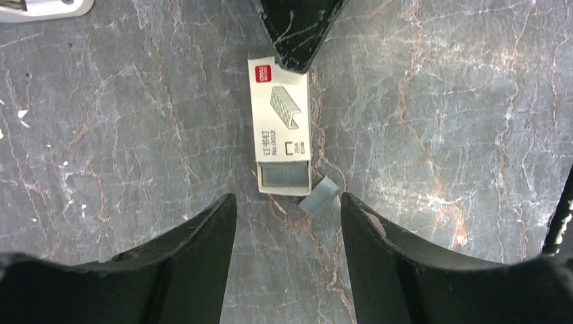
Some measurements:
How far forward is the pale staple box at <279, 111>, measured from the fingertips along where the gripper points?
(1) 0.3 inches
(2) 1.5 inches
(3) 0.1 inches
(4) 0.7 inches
2
